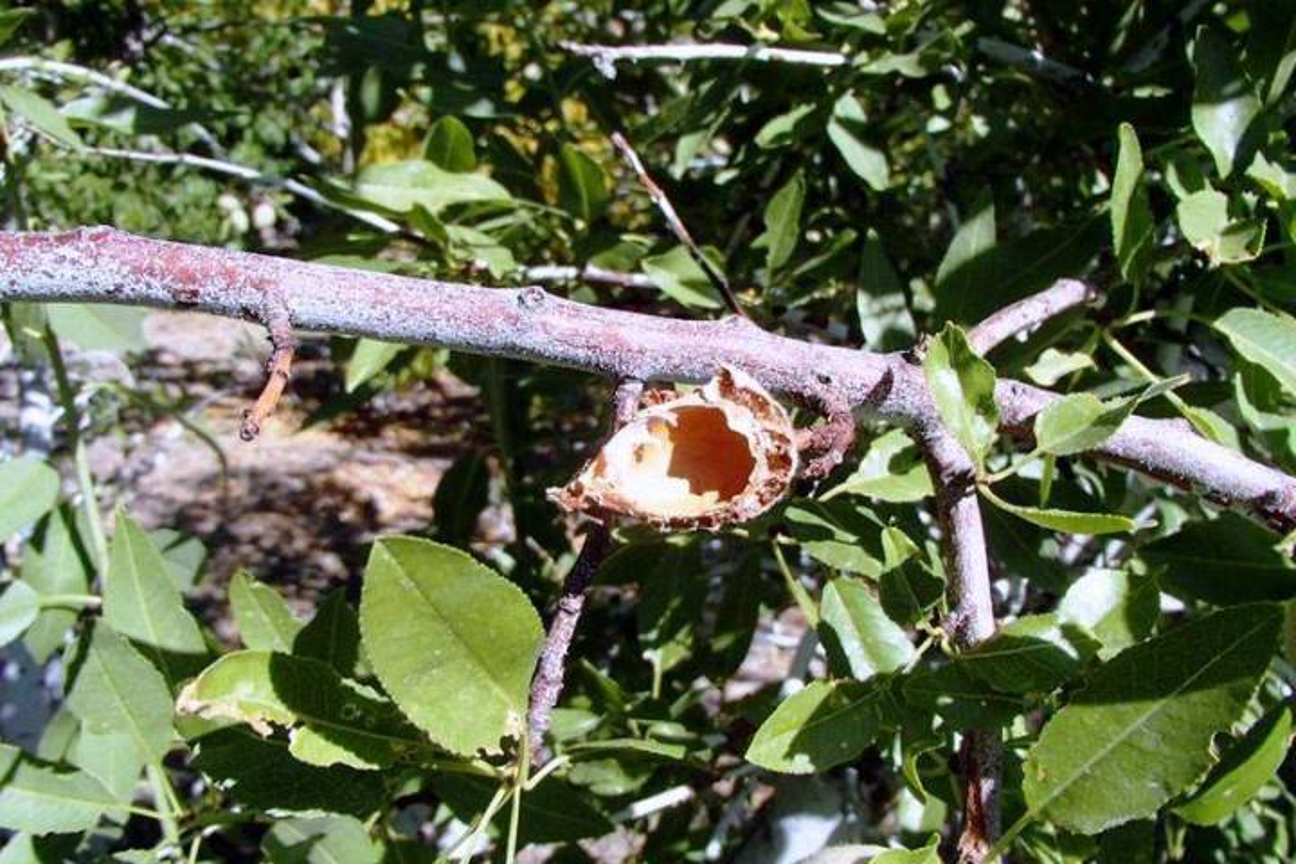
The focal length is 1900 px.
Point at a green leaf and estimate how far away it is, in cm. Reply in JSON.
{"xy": [1149, 720], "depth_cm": 27.5}
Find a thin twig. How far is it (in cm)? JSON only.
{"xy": [967, 629], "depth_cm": 29.9}
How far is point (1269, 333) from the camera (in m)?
0.33
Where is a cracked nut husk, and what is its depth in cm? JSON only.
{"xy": [692, 459], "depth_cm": 26.8}
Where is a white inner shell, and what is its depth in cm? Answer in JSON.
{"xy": [677, 461], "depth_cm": 26.7}
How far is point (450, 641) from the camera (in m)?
0.29
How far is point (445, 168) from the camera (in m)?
0.42
